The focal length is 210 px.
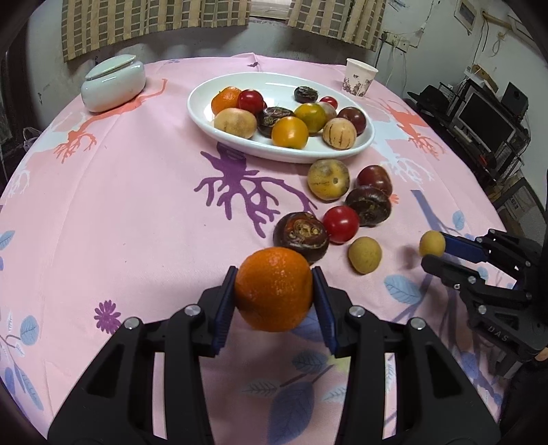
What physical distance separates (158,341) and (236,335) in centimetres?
6.7

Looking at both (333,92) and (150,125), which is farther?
(333,92)

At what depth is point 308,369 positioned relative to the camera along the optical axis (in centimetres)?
11.2

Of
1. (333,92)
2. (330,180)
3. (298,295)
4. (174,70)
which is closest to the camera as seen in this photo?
(298,295)

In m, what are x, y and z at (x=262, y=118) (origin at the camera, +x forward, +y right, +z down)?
(0.220, -0.013, -0.112)

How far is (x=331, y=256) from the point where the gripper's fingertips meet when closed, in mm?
57

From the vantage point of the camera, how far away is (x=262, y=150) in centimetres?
17.9

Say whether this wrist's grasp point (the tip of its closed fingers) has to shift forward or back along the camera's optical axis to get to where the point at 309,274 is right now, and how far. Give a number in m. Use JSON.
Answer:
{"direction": "back", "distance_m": 0.025}

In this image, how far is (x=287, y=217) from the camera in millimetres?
157

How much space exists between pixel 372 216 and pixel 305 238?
2.72 inches

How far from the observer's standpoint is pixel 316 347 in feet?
0.397

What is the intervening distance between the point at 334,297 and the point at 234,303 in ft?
0.164

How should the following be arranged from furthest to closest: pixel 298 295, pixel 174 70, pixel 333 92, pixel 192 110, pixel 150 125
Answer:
pixel 174 70 → pixel 333 92 → pixel 150 125 → pixel 192 110 → pixel 298 295

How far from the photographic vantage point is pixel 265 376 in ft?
0.349

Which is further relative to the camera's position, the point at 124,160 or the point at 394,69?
the point at 394,69

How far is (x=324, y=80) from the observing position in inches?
16.21

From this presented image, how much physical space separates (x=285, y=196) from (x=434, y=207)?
211 mm

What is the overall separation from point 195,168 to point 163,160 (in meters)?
0.042

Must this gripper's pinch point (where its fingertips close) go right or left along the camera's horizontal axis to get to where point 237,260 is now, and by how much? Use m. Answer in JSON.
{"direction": "left", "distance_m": 0.026}

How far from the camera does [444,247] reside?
0.136 meters

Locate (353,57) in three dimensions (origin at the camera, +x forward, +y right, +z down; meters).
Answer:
(0.837, 0.429, -0.864)

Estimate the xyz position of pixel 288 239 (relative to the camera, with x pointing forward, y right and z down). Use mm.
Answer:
(146, 10, 15)

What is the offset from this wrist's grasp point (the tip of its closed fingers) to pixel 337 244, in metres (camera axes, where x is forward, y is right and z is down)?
(0.040, 0.054, -0.012)

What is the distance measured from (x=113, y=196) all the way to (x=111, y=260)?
6.7 cm

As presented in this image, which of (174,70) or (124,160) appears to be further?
(174,70)

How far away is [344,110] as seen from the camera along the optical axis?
0.796 ft

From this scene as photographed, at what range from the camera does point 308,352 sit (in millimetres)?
119
